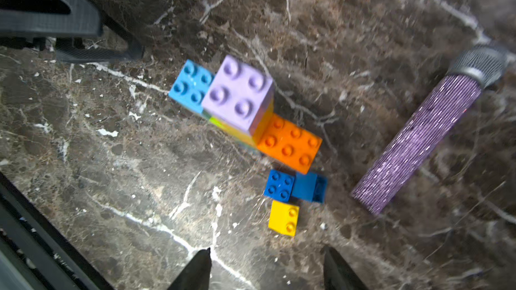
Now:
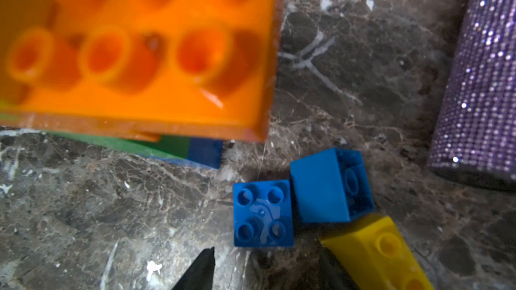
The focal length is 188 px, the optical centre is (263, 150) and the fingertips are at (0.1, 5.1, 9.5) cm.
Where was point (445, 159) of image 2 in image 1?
[354, 193]
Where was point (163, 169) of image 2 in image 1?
[233, 145]
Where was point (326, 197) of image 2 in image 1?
[305, 190]
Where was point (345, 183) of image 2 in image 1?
[316, 188]
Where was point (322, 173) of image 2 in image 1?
[308, 180]
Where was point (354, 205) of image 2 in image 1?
[314, 198]
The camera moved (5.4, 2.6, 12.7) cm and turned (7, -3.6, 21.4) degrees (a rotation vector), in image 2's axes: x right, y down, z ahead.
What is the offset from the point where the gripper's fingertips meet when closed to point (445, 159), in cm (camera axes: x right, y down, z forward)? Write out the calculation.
Match in image 1: (354, 193)
Lens distortion: small
Corrected for the turn = (354, 193) rotated by (-7, 3.6, -21.4) degrees = (386, 178)
Shift in x = 386 - 445 = -59 px
Pixels from centre = 386 - 263 = 123 px
Depth = (focal length * move right - pixels from centre * move ahead) / shift = (188 * 5.4 - 123 * 12.7) / (-59) = (1015.2 - 1562.1) / (-59) = -546.9 / (-59) = 9.3 cm
Right of the camera = (x - centre x) * depth / focal length = (445 - 263) * 9.3 / 188 = 9.0 cm
Down from the camera = (y - centre y) * depth / focal length = (159 - 150) * 9.3 / 188 = 0.4 cm
From the fingertips = (right, down, depth) - fingertips = (9.0, 0.4, 9.3) - (0.1, 5.1, 9.5) = (8.9, -4.7, -0.2) cm
Between the fingers? no
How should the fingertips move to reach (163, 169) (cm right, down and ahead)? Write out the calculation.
Match in image 1: (233, 145)
Lens distortion: small
Corrected for the turn = (233, 145) rotated by (-7, 3.6, -21.4) degrees = (249, 177)
Shift in x = 249 - 163 = 86 px
Pixels from centre = 249 - 263 = -14 px
Depth = (focal length * move right - pixels from centre * move ahead) / shift = (188 * 5.4 - (-14) * 12.7) / 86 = (1015.2 - (-177.8)) / 86 = 1193 / 86 = 13.9 cm
Right of the camera = (x - centre x) * depth / focal length = (163 - 263) * 13.9 / 188 = -7.4 cm
Down from the camera = (y - centre y) * depth / focal length = (169 - 150) * 13.9 / 188 = 1.4 cm
From the fingertips = (right, down, depth) - fingertips = (-7.4, 1.4, 13.9) - (0.1, 5.1, 9.5) = (-7.5, -3.7, 4.4) cm
Between the fingers? no
